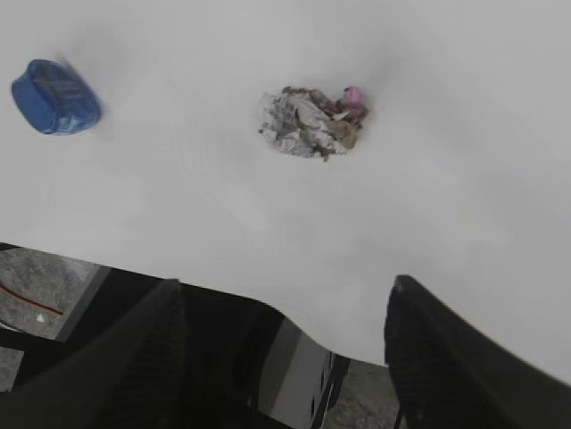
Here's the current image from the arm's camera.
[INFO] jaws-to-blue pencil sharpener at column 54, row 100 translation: Left: 11 centimetres, up: 3 centimetres, forward: 12 centimetres
